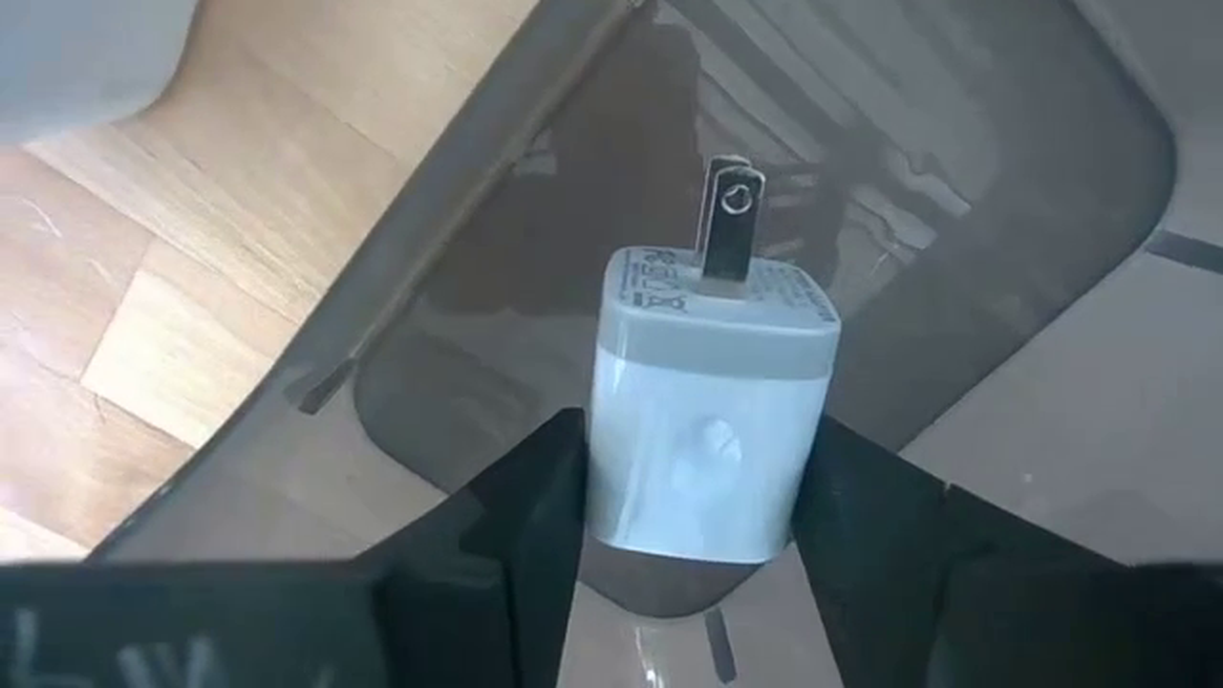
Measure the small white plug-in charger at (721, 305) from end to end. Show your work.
Real size ≈ 5.9 cm
Endpoints: (695, 559), (737, 158)
Size in pixels = √((737 − 695)² + (559 − 158)²) = 403 px
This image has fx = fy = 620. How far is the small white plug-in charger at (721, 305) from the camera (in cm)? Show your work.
Depth = focal length × real size ÷ size in pixels = 620 × 5.9 ÷ 403 = 9.1 cm
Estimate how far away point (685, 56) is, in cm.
12.5
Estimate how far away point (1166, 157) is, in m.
0.13
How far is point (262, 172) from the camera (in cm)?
13.3
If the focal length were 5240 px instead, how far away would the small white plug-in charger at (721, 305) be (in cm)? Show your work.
Depth = focal length × real size ÷ size in pixels = 5240 × 5.9 ÷ 403 = 76.7 cm
